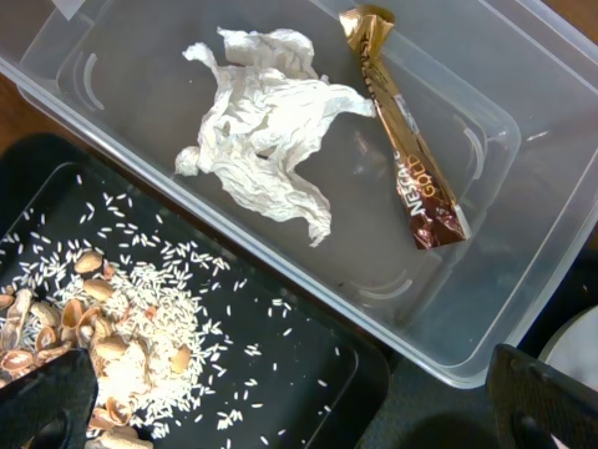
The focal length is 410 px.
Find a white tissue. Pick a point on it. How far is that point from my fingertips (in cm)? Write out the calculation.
Where the fingertips would meet: at (291, 369), depth ≈ 9.5 cm
White tissue: at (267, 120), depth ≈ 24.6 cm
Forward = object depth − fingertip depth = 24.6 − 9.5 = 15.1 cm
Right of the fingertips ≈ -1.6 cm
Down from the fingertips ≈ -9.8 cm
Straight-line distance = √(forward² + right² + down²) = √(15.1² + (-1.6)² + (-9.8)²) = 18.1 cm
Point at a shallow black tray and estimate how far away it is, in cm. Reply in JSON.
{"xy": [33, 186], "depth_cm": 26.7}
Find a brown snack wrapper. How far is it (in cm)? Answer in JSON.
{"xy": [439, 226], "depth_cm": 27.1}
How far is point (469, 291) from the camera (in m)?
0.251
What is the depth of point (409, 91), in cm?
30.0
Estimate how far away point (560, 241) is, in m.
0.204
